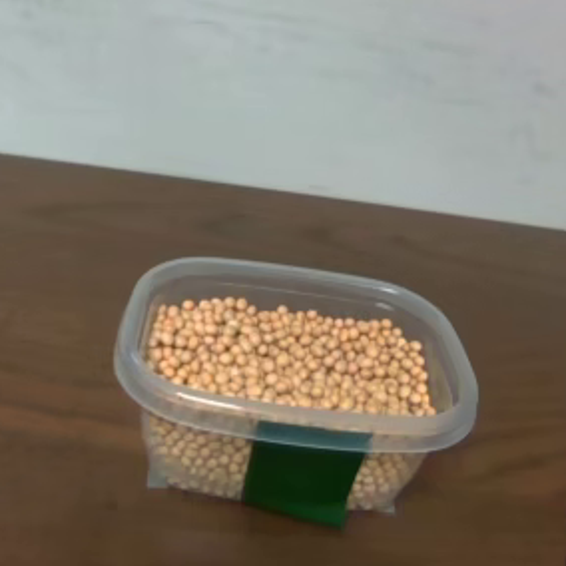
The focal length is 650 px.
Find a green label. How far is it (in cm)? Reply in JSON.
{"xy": [299, 477], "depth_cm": 27.8}
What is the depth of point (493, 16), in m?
0.55
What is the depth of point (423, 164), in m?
0.61
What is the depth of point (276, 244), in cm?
52.6
